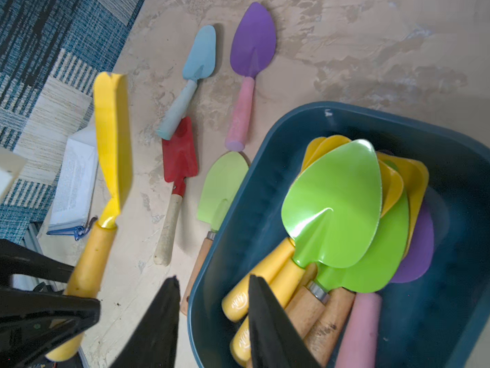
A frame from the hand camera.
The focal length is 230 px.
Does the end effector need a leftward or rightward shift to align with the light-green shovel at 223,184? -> right
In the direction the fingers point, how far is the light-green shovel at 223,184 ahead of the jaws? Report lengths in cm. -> approx. 20 centimeters
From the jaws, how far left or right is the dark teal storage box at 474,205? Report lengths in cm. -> 19 centimeters to the right
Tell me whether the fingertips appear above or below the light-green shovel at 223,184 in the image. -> below
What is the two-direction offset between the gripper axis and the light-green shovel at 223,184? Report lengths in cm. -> 1 centimeter to the right and 8 centimeters down
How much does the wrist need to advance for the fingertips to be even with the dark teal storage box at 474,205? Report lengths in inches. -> approx. 3 inches
